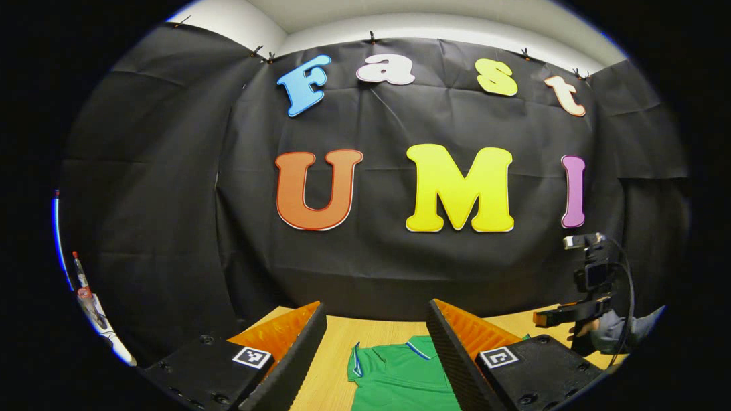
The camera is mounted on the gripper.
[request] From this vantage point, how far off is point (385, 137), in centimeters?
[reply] 65.6 centimeters
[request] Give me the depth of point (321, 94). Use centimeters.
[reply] 73.0 centimeters
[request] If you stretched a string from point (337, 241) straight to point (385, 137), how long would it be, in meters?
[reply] 0.398 meters
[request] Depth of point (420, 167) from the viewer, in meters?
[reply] 0.614 meters
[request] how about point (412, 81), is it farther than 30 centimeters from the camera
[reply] yes
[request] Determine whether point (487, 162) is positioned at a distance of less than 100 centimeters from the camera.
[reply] yes
